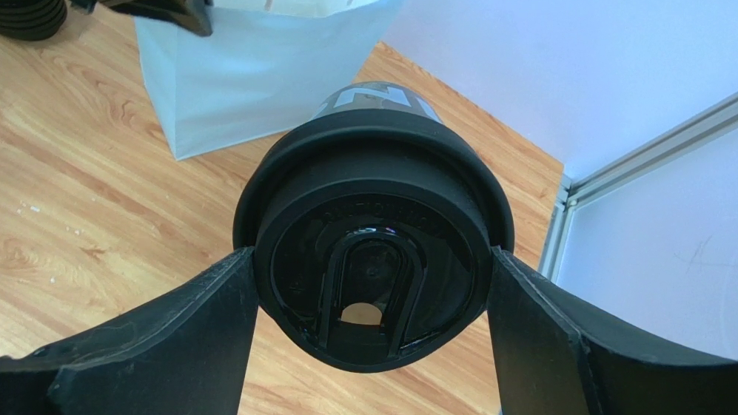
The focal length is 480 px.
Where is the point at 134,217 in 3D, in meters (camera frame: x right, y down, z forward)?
(-0.261, 0.011, 0.530)

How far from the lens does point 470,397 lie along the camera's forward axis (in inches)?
23.55

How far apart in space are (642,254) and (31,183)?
74.7cm

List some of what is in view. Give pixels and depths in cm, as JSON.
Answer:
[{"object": "takeout coffee", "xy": [374, 250], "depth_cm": 14.2}]

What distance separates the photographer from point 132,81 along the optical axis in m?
0.588

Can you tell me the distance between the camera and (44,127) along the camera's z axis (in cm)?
53.0

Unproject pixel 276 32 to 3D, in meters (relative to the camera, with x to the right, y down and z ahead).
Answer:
(-0.075, -0.143, 0.388)

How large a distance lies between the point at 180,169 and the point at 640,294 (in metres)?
0.592

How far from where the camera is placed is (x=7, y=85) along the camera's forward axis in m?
0.531

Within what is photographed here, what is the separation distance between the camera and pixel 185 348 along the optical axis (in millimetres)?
92

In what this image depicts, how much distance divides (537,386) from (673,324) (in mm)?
547

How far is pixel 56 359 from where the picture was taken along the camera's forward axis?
0.065 meters

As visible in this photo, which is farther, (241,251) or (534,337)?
(241,251)

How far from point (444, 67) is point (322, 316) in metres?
0.677

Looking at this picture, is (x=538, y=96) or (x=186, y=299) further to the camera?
(x=538, y=96)

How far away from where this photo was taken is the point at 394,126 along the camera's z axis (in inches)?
5.41

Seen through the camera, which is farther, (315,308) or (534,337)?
(315,308)

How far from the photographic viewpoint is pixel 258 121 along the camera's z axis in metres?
0.557
